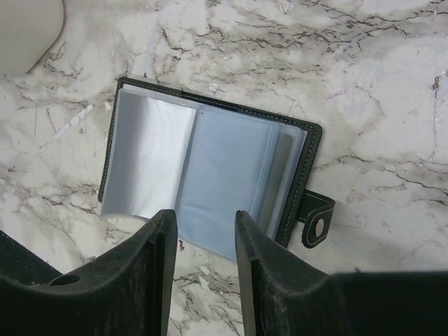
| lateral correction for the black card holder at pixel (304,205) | right |
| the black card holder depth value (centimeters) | 20.6 |
